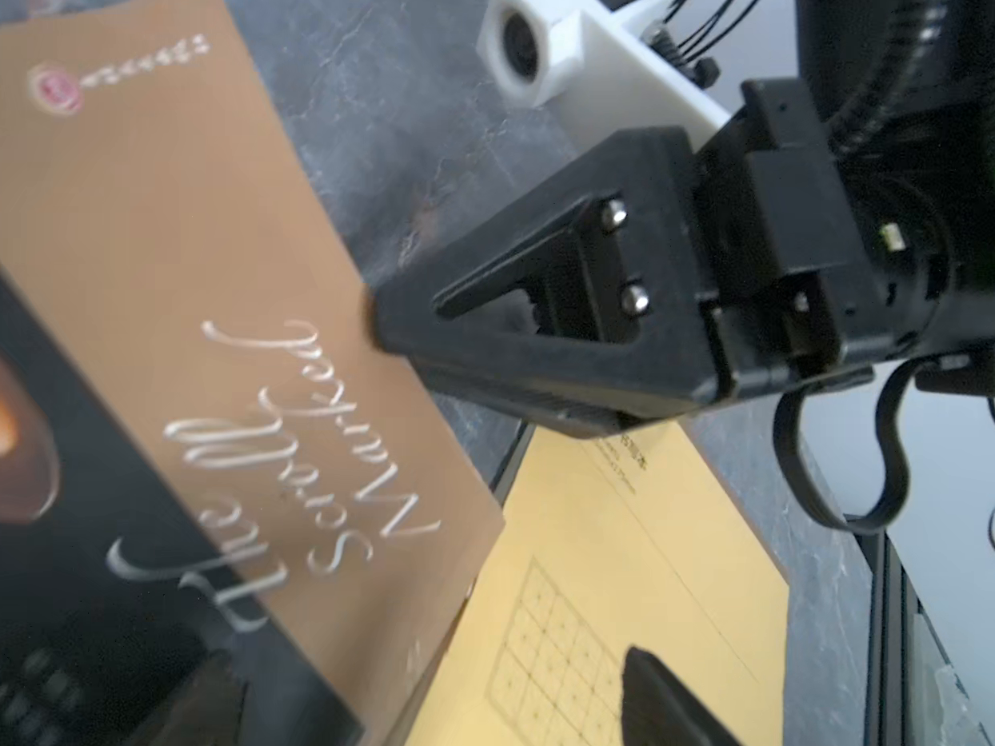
Determine if the black strap at 897,468 is positioned left of the end effector. Write 1 for yes and 0 for no.
Answer: 0
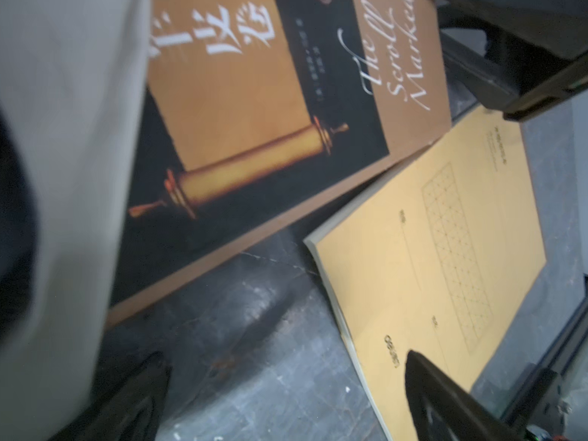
Determine if the mustard kraft book at 431,253 is positioned left of the end effector. Write 1 for yes and 0 for no.
Answer: 0
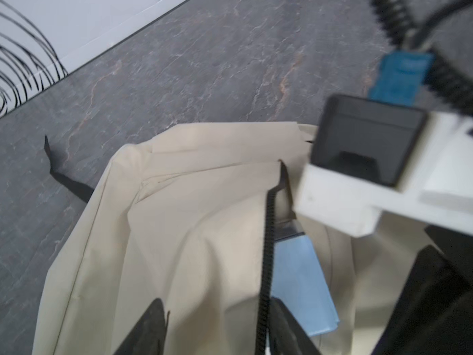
Determine if the black strap at 83,191 is positioned left of the end effector. Write 1 for yes and 0 for no.
Answer: 1
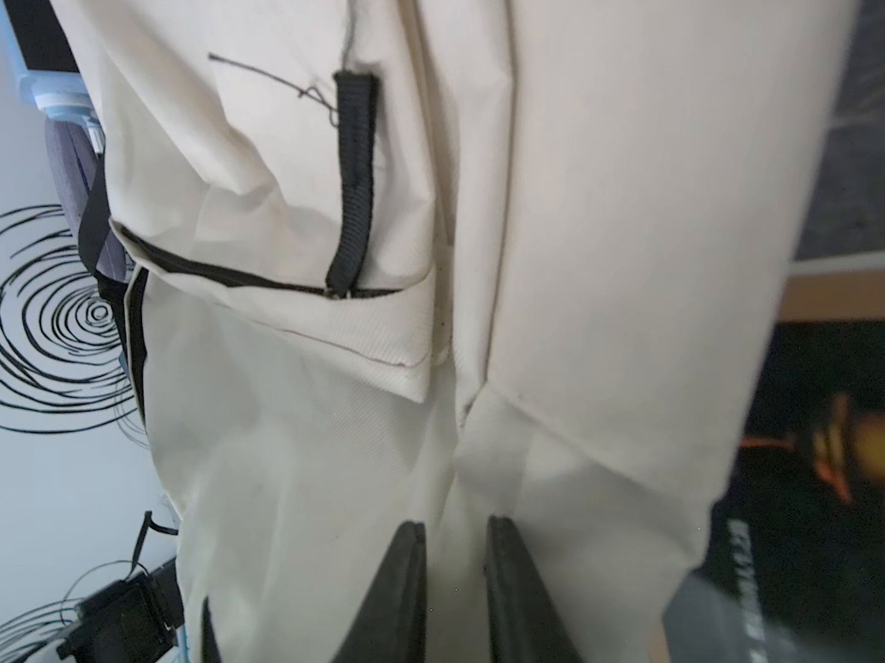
Determine if the black strap at 358,87 is positioned left of the end effector. Write 1 for yes and 0 for no.
Answer: 1
